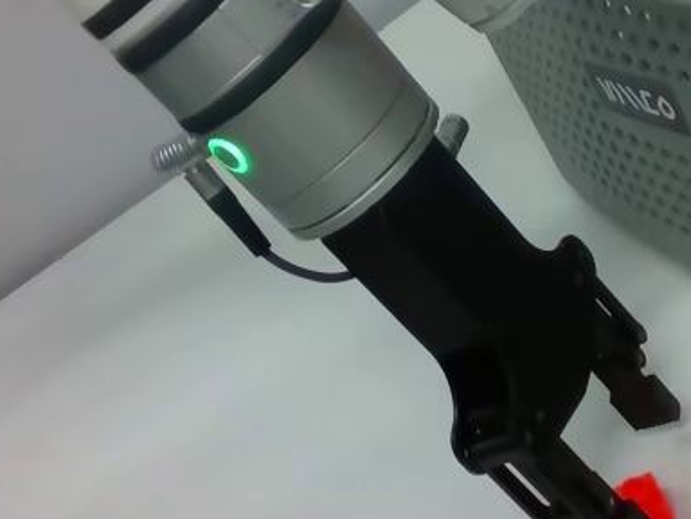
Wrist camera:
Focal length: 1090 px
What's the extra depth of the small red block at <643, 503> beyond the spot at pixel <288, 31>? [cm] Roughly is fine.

9 cm

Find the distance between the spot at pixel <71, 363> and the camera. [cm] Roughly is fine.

70 cm

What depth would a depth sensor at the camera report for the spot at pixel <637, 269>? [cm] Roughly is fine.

48 cm

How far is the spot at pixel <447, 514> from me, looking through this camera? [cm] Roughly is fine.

43 cm

